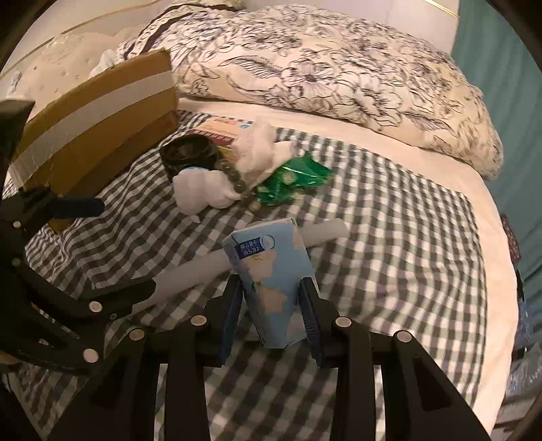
The light blue tissue pack near (x=268, y=254) width? Answer in centimetres. Use a full sentence. The light blue tissue pack near (x=268, y=254) has a width of 4.3 centimetres.
Depth reading at the light blue tissue pack near (x=268, y=254)? Answer in centimetres. Use a full sentence. The distance from the camera to the light blue tissue pack near (x=268, y=254) comes out to 11.4 centimetres.
